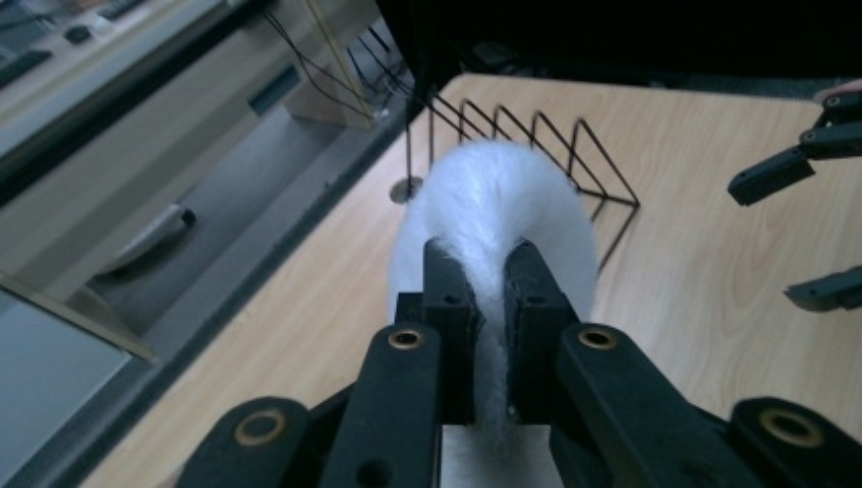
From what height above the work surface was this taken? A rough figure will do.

364 mm.

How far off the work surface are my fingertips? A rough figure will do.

274 mm.

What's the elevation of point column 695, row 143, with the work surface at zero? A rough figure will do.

0 mm.

